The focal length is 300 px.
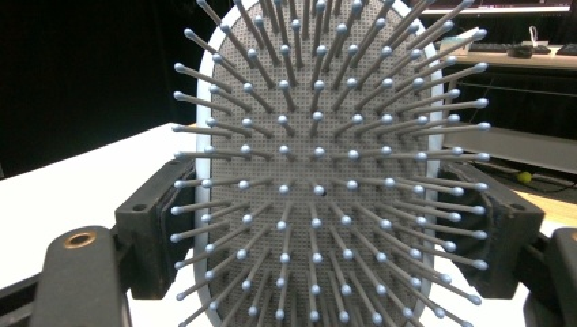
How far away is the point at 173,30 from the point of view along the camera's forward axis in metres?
1.364

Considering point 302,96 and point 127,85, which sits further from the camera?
point 127,85

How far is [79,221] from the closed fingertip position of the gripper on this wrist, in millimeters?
353

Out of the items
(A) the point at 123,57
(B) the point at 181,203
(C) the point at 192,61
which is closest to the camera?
(B) the point at 181,203

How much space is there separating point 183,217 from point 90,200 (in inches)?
15.10

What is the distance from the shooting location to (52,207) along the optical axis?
373mm

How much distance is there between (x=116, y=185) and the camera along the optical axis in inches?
16.47

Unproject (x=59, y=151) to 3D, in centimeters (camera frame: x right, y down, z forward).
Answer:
(-80.9, -4.0, 103.8)

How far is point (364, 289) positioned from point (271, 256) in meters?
0.029

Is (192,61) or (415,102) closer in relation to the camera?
(415,102)

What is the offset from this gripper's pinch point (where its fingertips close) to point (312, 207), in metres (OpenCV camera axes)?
(-0.002, 0.006, -0.026)

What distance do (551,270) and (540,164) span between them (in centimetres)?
180.3

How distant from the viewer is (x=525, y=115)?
154.1 centimetres

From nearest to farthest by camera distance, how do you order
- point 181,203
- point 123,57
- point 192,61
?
point 181,203 < point 123,57 < point 192,61

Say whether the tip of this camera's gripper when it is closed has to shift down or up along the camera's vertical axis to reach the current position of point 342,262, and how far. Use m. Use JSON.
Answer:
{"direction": "down", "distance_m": 0.023}

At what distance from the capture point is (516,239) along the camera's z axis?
0.071 m

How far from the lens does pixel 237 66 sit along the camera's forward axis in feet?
0.293

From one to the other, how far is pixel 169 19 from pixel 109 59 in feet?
1.146

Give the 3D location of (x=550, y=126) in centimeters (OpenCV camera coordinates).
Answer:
(134.3, -19.0, 150.2)

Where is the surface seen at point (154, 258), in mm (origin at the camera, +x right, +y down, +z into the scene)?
(-32, 23, 71)

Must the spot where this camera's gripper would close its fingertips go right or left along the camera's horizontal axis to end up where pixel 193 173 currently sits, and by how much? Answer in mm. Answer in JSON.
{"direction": "left", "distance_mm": 38}

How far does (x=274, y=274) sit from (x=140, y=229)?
4.2cm

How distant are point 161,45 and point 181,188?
4.839 feet

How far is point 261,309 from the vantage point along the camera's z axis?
8.9 centimetres

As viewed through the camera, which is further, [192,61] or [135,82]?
[192,61]

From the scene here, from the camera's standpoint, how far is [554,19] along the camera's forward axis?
4.188ft

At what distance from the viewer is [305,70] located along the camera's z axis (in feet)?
0.286
